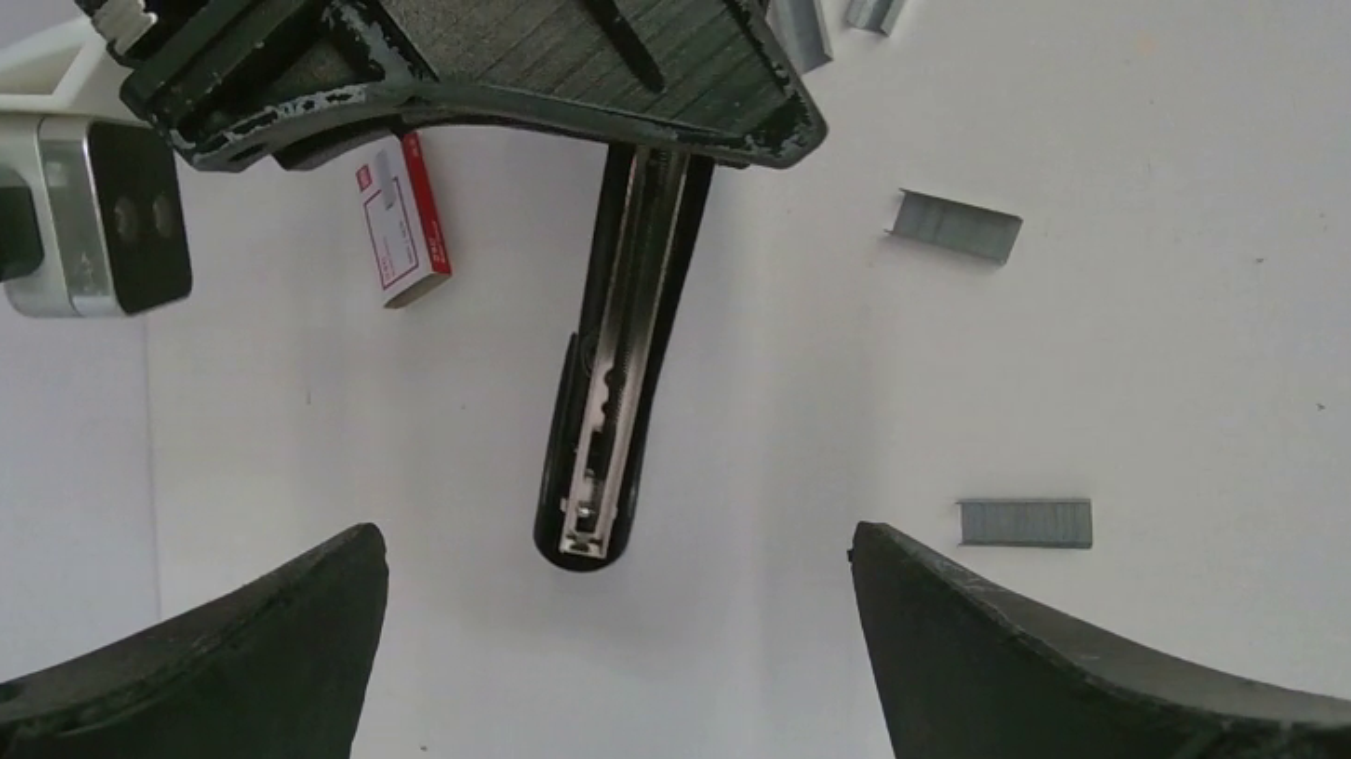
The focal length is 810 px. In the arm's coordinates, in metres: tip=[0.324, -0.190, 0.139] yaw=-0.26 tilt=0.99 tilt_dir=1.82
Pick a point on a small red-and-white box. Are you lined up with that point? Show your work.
Small red-and-white box: pixel (395, 181)
Going straight down, the gripper lands at: (860, 487)
Offset right in the image ≈ -0.201 m
Offset up in the image ≈ 0.122 m
Image right, in the arm's axes = (cos(yaw), sin(yaw)) = (cos(-0.26), sin(-0.26)) = (0.966, -0.257)
Image up, in the arm's axes = (-sin(yaw), cos(yaw)) = (0.257, 0.966)
Move = offset right · image right + offset up · image up = -0.201 · (0.966, -0.257) + 0.122 · (0.257, 0.966) = (-0.163, 0.170) m
Goal = tip + move = (0.324, -0.190) + (-0.163, 0.170) = (0.161, -0.020) m
Distance to move = √((-0.163)² + 0.170²) = 0.236 m
Lined up (within 0.02 m)? 0.236 ≥ 0.02, so no
